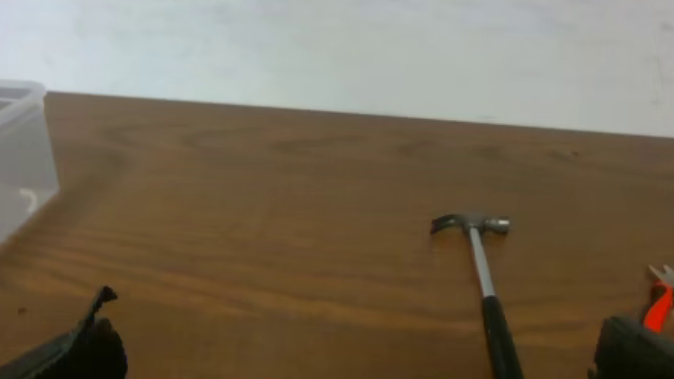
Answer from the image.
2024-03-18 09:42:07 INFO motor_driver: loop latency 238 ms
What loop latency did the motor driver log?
The logged loop latency was 238 ms.

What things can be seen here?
Claw hammer, red-handled tool, clear plastic bin, wooden table, black gripper fingers

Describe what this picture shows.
A claw hammer lies on a brown wooden surface, with part of a clear plastic container on the left, a red-handled tool at the right edge, and dark gripper fingers in the lower corners.

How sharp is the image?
Slightly soft and grainy

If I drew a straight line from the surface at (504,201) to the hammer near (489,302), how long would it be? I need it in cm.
The distance is about 14.6 centimetres.

